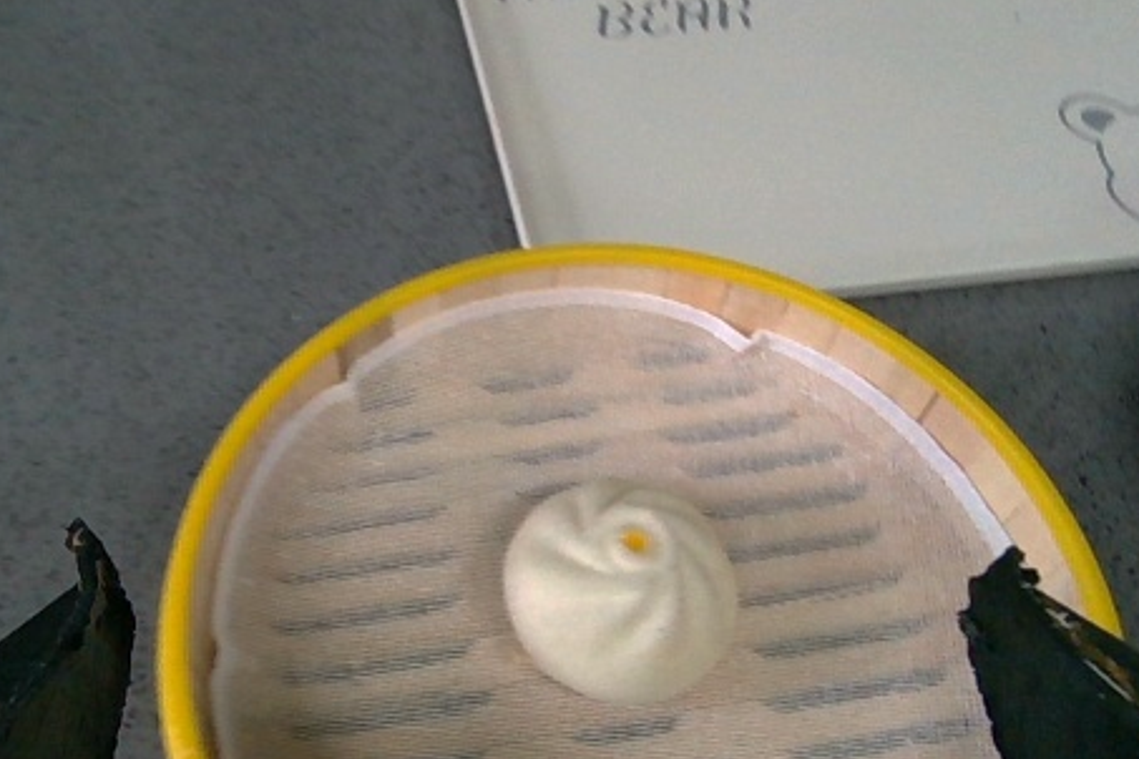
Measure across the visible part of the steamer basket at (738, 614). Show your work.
True span ~ 21.1 cm
Opposite edges: (162, 614), (1115, 614)
Apparent span = 1115 - 162 = 953 px
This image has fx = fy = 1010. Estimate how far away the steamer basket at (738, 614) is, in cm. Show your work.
Depth = focal length * true span / apparent span = 1010 * 21.1 / 953 = 22.4 cm
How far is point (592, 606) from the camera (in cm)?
23.0
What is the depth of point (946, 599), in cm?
26.3
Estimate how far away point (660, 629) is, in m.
0.228
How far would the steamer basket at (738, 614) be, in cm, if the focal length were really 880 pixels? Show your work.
Depth = focal length * true span / apparent span = 880 * 21.1 / 953 = 19.5 cm
